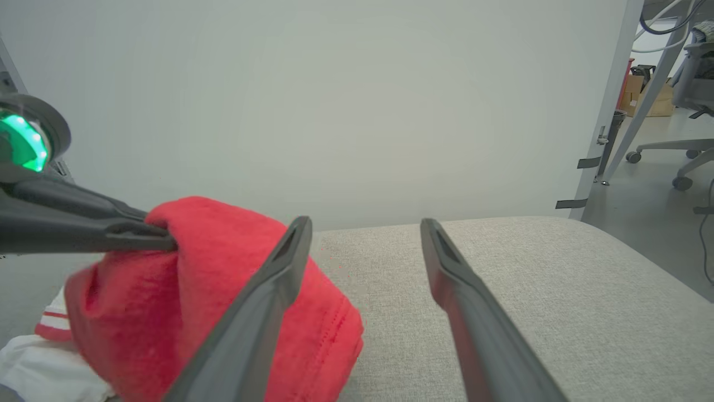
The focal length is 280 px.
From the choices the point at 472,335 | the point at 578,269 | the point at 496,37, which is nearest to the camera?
the point at 472,335

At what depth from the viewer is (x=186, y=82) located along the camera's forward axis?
1.631ft

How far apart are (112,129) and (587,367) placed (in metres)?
0.807

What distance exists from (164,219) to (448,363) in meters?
0.214

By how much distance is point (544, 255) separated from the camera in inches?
12.49

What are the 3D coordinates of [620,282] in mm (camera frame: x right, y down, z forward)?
(275, 87, 275)

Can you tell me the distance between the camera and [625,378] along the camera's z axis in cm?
18.7

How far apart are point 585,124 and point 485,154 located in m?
0.176

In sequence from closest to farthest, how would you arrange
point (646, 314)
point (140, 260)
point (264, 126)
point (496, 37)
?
point (140, 260) → point (646, 314) → point (496, 37) → point (264, 126)

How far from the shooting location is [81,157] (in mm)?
589

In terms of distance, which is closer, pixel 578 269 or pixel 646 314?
pixel 646 314

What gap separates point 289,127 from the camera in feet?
1.702

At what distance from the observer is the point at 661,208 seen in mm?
1056

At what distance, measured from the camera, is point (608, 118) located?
18.81 inches

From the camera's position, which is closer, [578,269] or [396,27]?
[578,269]

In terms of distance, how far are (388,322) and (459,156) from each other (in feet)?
1.225

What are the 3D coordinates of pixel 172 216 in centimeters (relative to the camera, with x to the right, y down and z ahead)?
(-9.3, 0.9, 13.9)

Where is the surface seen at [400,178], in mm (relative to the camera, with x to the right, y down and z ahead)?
(89, -40, 545)

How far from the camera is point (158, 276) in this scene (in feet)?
0.436

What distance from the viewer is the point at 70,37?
0.476 m

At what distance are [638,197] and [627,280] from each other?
1.301m

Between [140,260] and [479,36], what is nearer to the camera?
[140,260]

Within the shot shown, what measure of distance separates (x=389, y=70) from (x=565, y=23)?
27.5 centimetres
